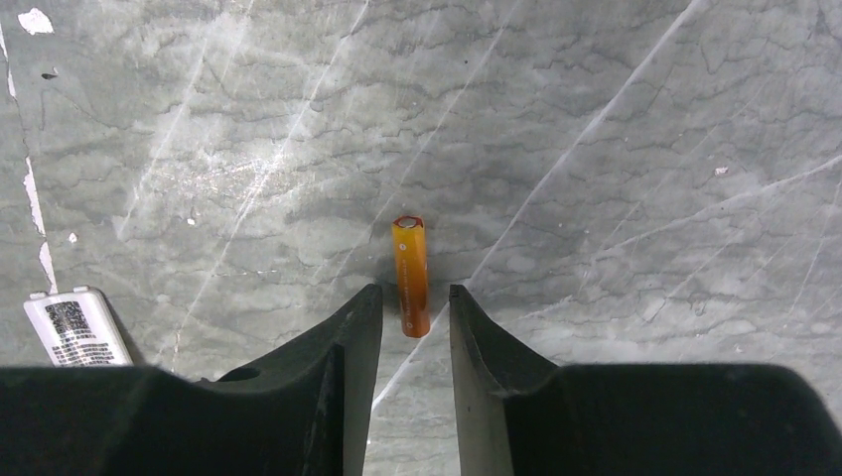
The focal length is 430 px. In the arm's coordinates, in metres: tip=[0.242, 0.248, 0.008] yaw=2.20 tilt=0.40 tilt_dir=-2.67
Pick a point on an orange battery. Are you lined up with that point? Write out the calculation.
Orange battery: pixel (407, 227)
Going straight down, the gripper lands at: (412, 290)
Error right in the image ≈ -0.001 m
Error up in the image ≈ 0.024 m
Image right, in the arm's axes = (cos(yaw), sin(yaw)) = (cos(2.20), sin(2.20)) = (-0.589, 0.808)
Image up, in the arm's axes = (-sin(yaw), cos(yaw)) = (-0.808, -0.589)
Move = error right × image right + error up × image up = -0.001 × (-0.589, 0.808) + 0.024 × (-0.808, -0.589) = (-0.019, -0.015) m
Goal = tip + move = (0.242, 0.248) + (-0.019, -0.015) = (0.223, 0.233) m
Distance to move = √((-0.019)² + (-0.015)²) = 0.024 m
Lined up (within 0.02 m)? 0.024 ≥ 0.02, so no
